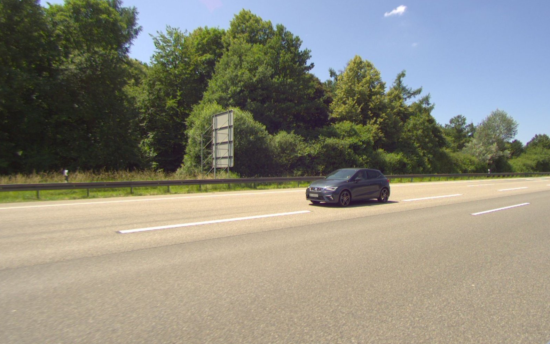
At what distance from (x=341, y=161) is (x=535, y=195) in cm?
2006

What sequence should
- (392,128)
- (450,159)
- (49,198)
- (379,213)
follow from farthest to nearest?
(450,159) → (392,128) → (49,198) → (379,213)

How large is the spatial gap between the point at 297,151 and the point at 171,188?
1385cm

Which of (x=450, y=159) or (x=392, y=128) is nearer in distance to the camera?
(x=392, y=128)

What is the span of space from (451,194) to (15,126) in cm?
3466

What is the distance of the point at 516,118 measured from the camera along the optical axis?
190 feet

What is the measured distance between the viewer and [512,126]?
57.4 metres

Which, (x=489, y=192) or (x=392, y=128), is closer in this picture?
(x=489, y=192)

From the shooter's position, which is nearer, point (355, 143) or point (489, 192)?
point (489, 192)

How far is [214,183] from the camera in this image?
2168cm

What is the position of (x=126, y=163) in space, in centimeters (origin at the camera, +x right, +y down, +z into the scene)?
(-1436, -79, 3391)

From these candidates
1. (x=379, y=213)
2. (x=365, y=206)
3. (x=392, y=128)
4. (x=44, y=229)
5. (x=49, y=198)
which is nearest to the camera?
(x=44, y=229)

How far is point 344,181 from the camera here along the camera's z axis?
43.8ft

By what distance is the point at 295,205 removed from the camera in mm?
13281

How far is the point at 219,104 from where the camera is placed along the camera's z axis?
1221 inches

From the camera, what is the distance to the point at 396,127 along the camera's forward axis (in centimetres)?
4650

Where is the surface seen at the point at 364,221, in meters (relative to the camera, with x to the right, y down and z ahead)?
(2.47, 1.30, 9.40)

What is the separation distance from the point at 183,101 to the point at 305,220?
35.9m

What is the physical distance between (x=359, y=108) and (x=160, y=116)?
25157 millimetres

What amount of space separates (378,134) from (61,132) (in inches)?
1352

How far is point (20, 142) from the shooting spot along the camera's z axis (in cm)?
2843

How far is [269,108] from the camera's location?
1375 inches

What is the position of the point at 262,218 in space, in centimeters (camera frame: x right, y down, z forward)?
(-36, 128, 989)
